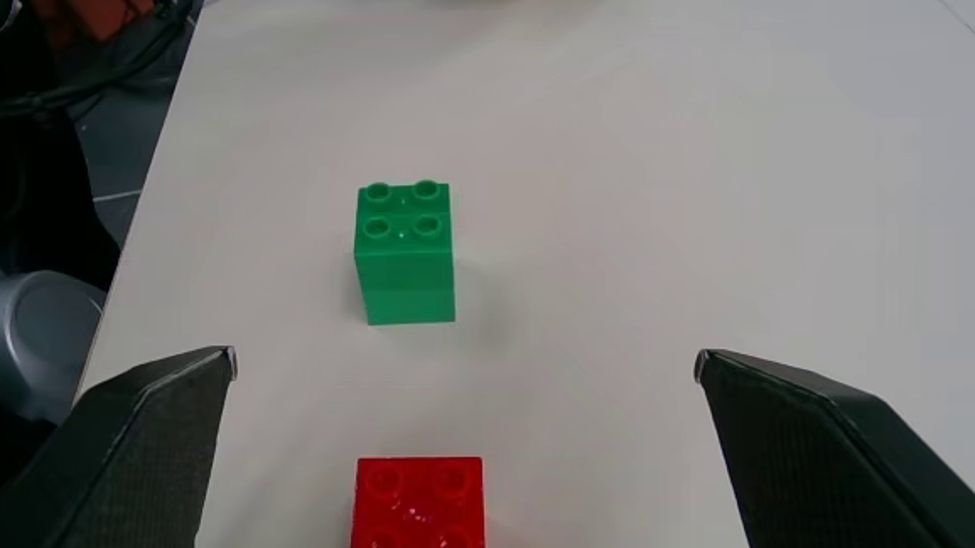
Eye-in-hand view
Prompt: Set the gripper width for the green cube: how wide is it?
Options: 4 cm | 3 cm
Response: 3 cm

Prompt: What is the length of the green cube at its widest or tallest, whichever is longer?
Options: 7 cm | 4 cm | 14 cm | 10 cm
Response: 4 cm

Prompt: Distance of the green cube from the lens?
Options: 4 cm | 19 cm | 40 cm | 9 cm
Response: 19 cm

